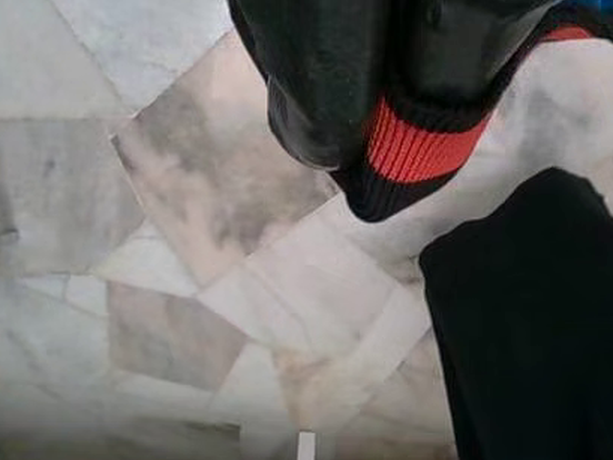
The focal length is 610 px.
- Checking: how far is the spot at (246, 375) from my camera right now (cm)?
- Somewhere near 94.7 cm.
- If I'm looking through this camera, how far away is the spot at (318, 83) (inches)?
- Somewhere near 2.6 in.
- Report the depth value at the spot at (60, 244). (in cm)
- It's roughly 94.0 cm from the lens.
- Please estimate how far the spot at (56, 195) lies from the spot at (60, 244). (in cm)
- roughly 7.9 cm
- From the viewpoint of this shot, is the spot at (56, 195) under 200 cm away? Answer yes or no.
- Yes.
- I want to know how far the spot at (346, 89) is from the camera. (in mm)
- 65 mm from the camera.
